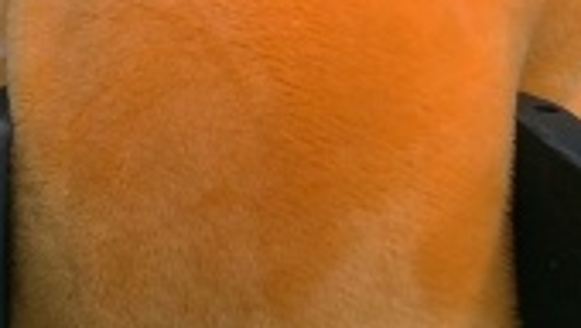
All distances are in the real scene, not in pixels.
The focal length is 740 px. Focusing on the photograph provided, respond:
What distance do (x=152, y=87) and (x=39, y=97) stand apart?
1.4 cm

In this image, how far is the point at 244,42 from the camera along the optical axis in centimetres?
8.0

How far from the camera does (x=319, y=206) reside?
0.258 feet

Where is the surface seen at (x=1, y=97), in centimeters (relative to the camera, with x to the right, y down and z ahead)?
(-3.5, -0.8, 8.7)

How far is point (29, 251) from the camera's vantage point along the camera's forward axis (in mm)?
80

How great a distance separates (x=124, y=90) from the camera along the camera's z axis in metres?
0.080

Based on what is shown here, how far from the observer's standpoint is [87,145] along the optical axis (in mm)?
80

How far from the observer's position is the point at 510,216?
0.294 ft

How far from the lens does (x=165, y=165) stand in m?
0.079

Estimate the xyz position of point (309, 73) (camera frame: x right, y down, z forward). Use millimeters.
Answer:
(2, -10, 80)

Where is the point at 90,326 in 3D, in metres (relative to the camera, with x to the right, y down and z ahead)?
(-0.021, 0.017, 0.079)

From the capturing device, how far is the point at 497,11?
0.088m

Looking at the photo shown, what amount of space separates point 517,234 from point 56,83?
5.5 centimetres

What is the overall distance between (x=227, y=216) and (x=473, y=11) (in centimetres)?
3.6

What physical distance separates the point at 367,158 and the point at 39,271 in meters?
0.037

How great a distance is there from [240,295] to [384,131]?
2.3 centimetres

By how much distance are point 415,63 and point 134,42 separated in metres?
0.031

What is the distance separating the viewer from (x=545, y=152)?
0.085 m
